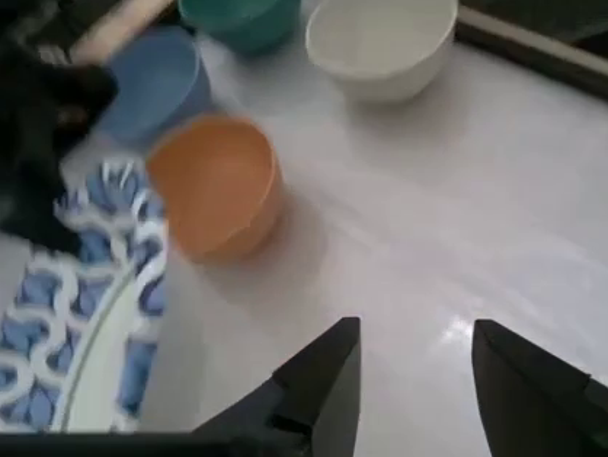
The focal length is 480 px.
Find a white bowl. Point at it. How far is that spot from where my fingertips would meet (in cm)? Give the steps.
Where the fingertips would meet: at (419, 343), depth ≈ 10.9 cm
White bowl: at (377, 35), depth ≈ 52.0 cm
Forward = object depth - fingertip depth = 52.0 - 10.9 = 41.1 cm
Right of the fingertips ≈ -0.6 cm
Down from the fingertips ≈ -26.8 cm
Straight-line distance = sqrt(forward^2 + right^2 + down^2) = sqrt(41.1^2 + (-0.6)^2 + (-26.8)^2) = 49.1 cm
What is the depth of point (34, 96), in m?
0.25
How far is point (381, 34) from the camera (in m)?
0.52
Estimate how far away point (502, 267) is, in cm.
38.0
